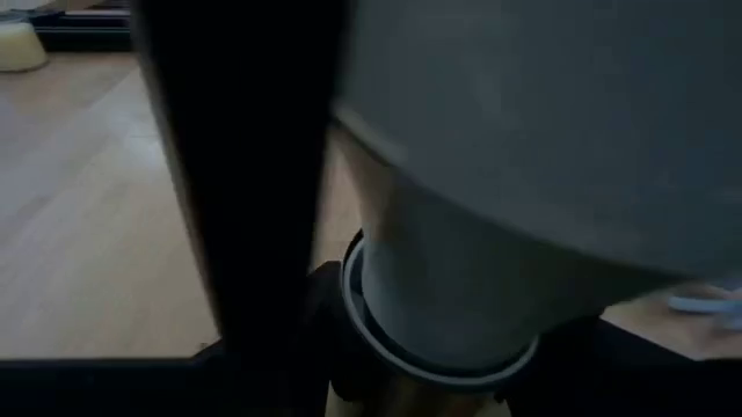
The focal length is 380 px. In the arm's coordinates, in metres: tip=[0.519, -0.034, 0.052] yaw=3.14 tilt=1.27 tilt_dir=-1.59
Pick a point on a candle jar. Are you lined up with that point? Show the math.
Candle jar: pixel (21, 50)
Spot straight below the gripper: (396, 369)
Gap right in the image ≈ -0.332 m
Gap up in the image ≈ 0.286 m
Image right, in the arm's axes = (cos(yaw), sin(yaw)) = (cos(3.14), sin(3.14)) = (-1.000, 0.002)
Image up, in the arm's axes = (-sin(yaw), cos(yaw)) = (-0.002, -1.000)
Move = gap right * image right + gap up * image up = -0.332 * (-1.000, 0.002) + 0.286 * (-0.002, -1.000) = (0.331, -0.287) m
Goal = tip + move = (0.519, -0.034) + (0.331, -0.287) = (0.850, -0.321) m
Length of the move = sqrt(0.331^2 + (-0.287)^2) = 0.438 m
Lined up (within 0.02 m)? 0.438 >= 0.02, so no
